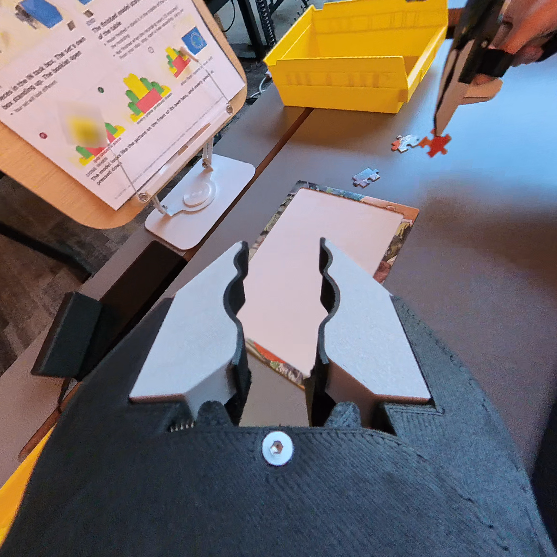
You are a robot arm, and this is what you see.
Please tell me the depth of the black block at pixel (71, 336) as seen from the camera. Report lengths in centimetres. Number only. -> 42.9
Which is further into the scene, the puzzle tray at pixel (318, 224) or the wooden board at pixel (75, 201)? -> puzzle tray
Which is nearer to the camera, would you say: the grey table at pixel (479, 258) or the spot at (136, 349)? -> spot at (136, 349)
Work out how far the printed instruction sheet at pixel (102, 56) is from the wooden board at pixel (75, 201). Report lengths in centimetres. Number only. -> 17.6
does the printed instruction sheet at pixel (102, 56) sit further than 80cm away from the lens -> No.
